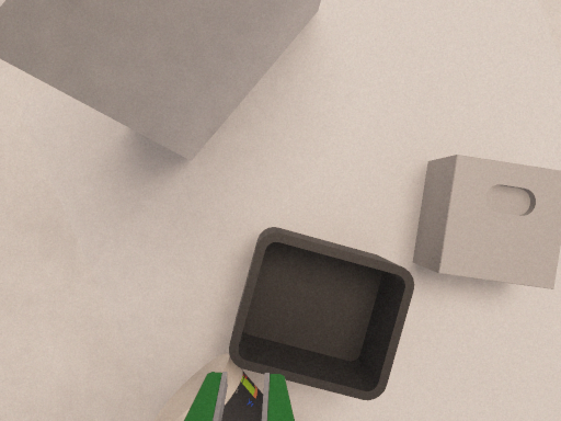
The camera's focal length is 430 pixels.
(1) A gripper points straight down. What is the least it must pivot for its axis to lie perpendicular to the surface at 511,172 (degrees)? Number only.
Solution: 0
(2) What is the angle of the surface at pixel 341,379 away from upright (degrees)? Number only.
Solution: 1
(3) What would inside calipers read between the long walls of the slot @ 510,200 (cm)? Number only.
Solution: 1.9
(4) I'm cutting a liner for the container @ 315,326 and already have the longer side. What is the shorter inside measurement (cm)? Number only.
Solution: 8.0
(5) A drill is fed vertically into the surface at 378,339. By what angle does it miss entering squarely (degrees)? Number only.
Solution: 90
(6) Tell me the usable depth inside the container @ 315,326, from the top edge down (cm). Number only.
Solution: 5.3
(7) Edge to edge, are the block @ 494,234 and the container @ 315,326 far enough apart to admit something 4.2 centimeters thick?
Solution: No.
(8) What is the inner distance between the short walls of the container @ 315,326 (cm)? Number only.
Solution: 9.6
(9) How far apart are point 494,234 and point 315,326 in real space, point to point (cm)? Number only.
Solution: 14.7
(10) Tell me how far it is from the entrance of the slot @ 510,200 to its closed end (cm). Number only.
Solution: 0.6
